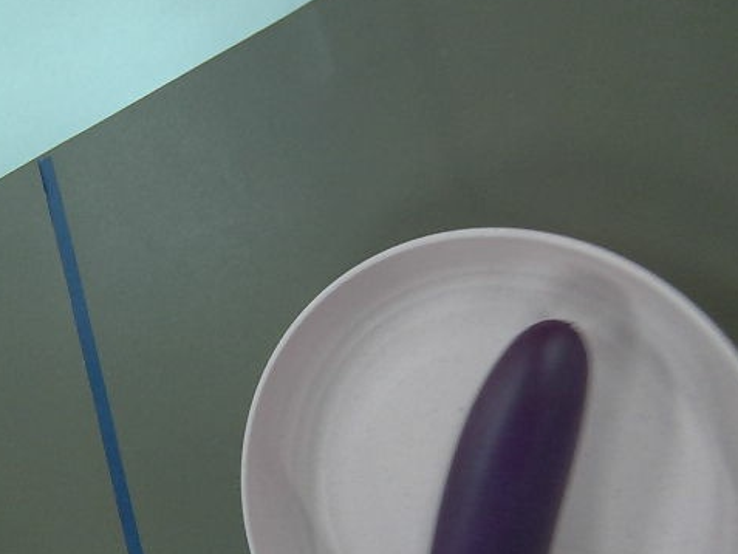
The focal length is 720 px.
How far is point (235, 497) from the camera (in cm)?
32.9
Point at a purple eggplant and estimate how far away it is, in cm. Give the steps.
Pixel: (509, 468)
Opposite edges: (442, 504), (552, 528)
Span in pixels = sqrt((552 - 442)^2 + (528 - 504)^2) = 113 px
Actual span: about 3.6 cm
Depth = focal length * actual span / span in pixels = 720 * 3.6 / 113 = 22.9 cm
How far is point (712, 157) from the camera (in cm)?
23.0
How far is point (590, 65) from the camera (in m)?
0.245
